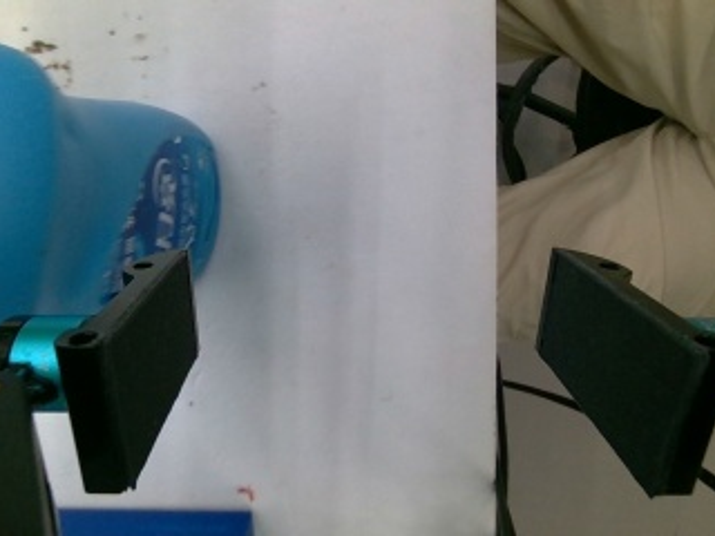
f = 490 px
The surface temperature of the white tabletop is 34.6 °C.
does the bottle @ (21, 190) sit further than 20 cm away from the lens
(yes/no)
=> no
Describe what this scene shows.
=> Two black gripper jaws reach over a white surface with a light blue plastic object at the left and a darker blue item at the bottom edge. To the right, past the edge of the surface, there is beige fabric that looks like someone's trousers, along with some black cables.
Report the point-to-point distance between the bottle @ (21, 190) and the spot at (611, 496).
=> 112.9 cm
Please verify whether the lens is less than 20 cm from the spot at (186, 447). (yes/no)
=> no
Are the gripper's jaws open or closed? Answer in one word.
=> Open
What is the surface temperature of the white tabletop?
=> The white tabletop's surface temperature is 34.6 °C.
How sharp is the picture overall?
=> Slightly soft and grainy
